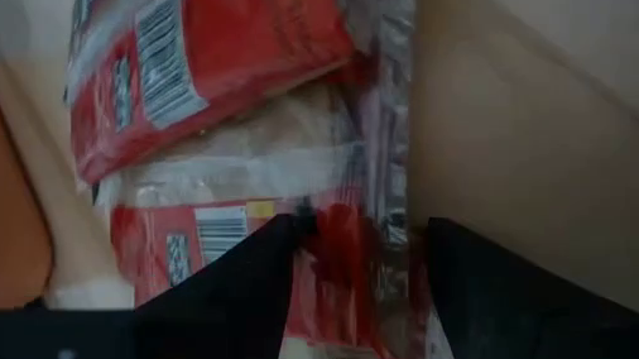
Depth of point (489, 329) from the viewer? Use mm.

Measured from the camera, point (489, 329) is 74 mm away.

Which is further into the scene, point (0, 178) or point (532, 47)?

When point (0, 178) and point (532, 47) are compared by camera distance, the farther is point (0, 178).

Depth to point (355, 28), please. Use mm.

In camera coordinates, point (355, 28) has a depth of 84 mm.

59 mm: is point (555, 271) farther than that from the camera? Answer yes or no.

Yes.

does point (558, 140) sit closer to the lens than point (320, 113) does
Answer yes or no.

Yes.

